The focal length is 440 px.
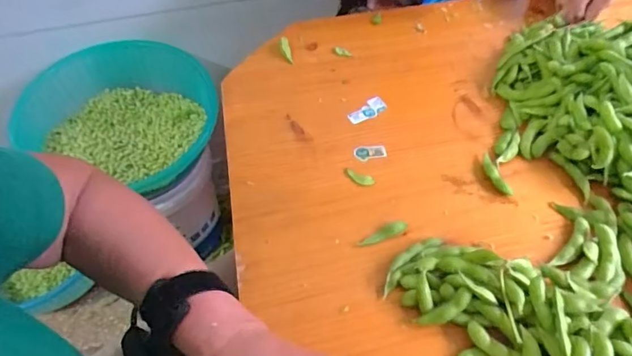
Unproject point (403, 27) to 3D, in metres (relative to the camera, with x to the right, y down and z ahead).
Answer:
(0.125, -0.215, 0.634)

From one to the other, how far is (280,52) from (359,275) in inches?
13.81

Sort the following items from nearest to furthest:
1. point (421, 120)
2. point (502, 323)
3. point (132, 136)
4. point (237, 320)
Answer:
point (237, 320) → point (502, 323) → point (421, 120) → point (132, 136)

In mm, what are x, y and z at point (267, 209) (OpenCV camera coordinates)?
(-49, 32, 450)

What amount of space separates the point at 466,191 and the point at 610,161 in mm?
137

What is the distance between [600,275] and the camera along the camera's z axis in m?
0.378

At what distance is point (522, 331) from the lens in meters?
0.337

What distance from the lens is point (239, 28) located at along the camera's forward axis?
3.696 ft

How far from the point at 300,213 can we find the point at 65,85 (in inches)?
37.36

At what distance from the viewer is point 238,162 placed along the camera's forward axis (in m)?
0.492

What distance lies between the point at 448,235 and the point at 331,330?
0.142 metres

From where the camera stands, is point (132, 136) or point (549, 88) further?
point (132, 136)

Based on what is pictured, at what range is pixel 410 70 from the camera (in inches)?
22.81

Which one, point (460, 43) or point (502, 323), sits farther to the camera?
point (460, 43)

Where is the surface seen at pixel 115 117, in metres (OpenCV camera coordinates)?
(-0.488, -0.147, 1.078)

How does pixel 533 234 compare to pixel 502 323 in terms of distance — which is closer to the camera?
pixel 502 323

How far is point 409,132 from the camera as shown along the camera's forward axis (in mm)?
501

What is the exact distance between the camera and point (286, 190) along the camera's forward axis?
0.465 meters

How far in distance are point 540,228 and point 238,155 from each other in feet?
1.043

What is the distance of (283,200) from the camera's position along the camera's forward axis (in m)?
0.456

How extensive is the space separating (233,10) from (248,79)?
0.613 m

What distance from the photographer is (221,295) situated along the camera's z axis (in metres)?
0.300

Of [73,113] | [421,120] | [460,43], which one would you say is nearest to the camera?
[421,120]
